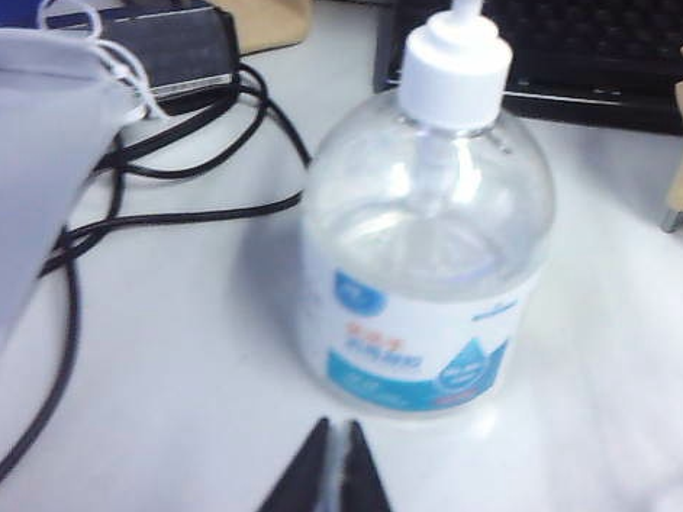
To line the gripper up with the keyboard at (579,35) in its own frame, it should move 12.0 centimeters right and 5.2 centimeters down.
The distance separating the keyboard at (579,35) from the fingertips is 37.3 centimeters.
